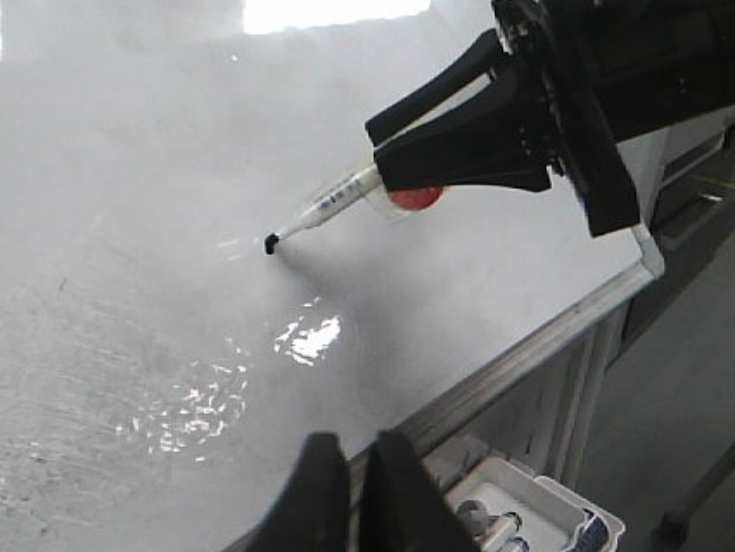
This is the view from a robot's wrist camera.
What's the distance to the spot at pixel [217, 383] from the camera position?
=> The spot at pixel [217, 383] appears at a camera distance of 366 millimeters.
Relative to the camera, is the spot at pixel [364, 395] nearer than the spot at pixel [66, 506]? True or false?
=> false
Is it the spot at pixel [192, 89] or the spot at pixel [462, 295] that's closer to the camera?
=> Out of the spot at pixel [192, 89] and the spot at pixel [462, 295], closest to the camera is the spot at pixel [192, 89].
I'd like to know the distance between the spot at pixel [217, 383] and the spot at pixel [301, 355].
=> Measured in 3D, the distance from the spot at pixel [217, 383] to the spot at pixel [301, 355] is 51 millimeters.
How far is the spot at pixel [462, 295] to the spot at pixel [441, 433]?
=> distance from the spot at pixel [462, 295] to the spot at pixel [441, 433] is roughly 93 millimeters
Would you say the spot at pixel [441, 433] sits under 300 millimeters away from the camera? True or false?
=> false
